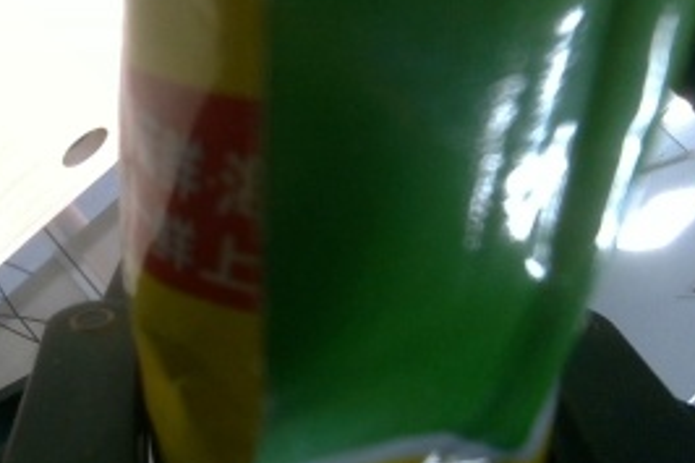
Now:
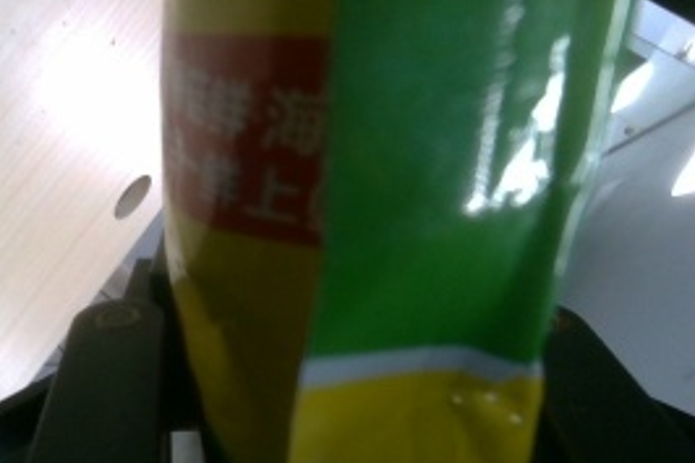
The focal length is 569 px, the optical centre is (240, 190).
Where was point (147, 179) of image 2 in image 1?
[103, 132]
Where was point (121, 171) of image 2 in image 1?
[74, 122]
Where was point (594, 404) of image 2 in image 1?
on the gripper
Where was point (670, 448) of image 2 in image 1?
on the gripper
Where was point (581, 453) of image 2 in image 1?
on the gripper
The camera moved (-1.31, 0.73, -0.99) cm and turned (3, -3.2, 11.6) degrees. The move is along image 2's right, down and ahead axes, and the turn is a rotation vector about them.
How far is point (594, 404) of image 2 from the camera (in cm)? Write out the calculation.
Same point in image 1: it moves with the camera, so can't triangulate
Estimated depth ≈ 6.3 cm
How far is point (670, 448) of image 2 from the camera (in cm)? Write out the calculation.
Same point in image 1: it moves with the camera, so can't triangulate
Estimated depth ≈ 5.8 cm
